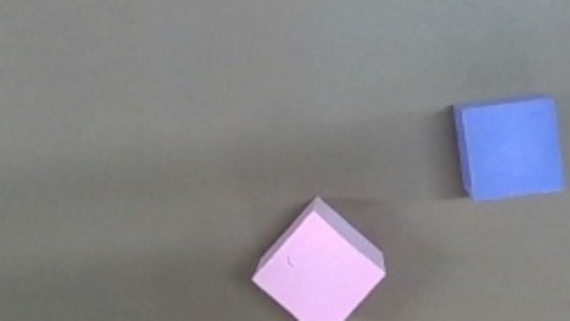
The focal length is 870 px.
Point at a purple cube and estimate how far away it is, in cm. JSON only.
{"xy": [512, 149], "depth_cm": 54.7}
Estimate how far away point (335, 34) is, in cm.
60.7
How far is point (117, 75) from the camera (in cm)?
60.5
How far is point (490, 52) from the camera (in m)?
0.61
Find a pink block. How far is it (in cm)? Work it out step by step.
Pixel: (319, 268)
Endpoints: (285, 309), (355, 230)
Size in the image = sqrt((355 - 285)^2 + (309 - 230)^2) = 106 px
Actual size ≈ 6.6 cm
Distance from the camera = focal length * actual size / size in the image = 870 * 6.6 / 106 = 54.2 cm
